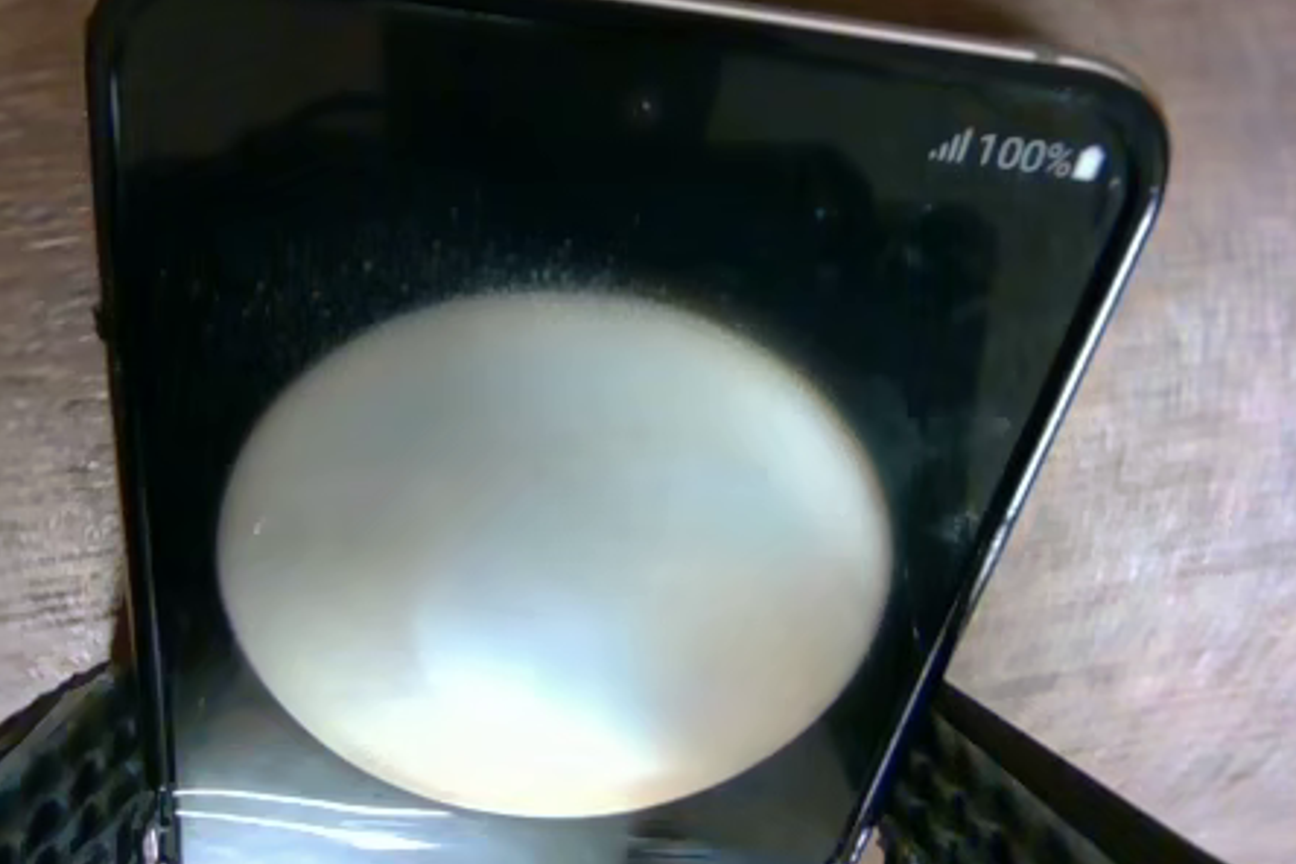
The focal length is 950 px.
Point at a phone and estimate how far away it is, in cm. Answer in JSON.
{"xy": [407, 135], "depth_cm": 6.6}
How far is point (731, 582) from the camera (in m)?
0.079
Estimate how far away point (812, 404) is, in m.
0.073
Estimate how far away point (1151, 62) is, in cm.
6.8
